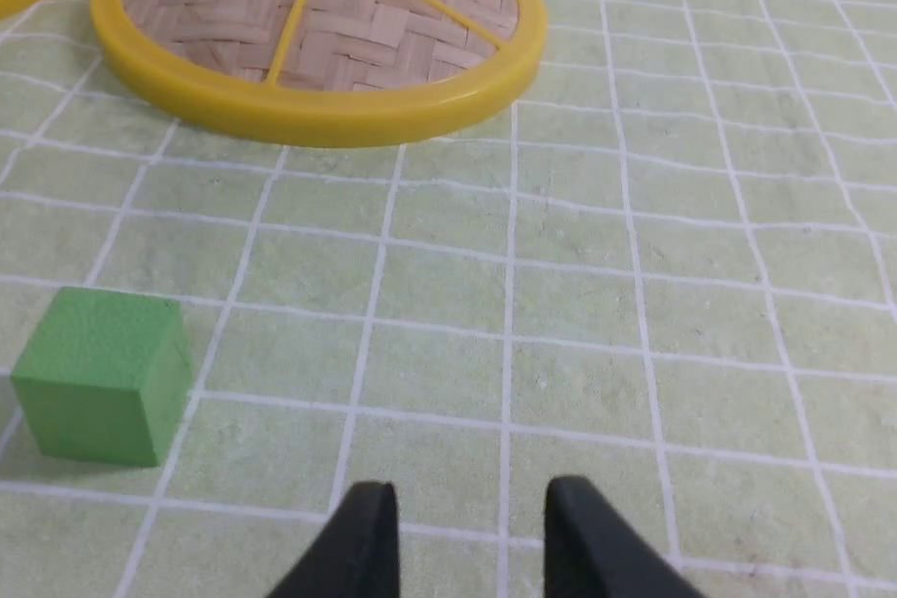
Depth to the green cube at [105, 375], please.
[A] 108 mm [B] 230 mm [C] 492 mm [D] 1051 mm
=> B
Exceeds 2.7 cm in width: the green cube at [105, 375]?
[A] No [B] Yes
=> B
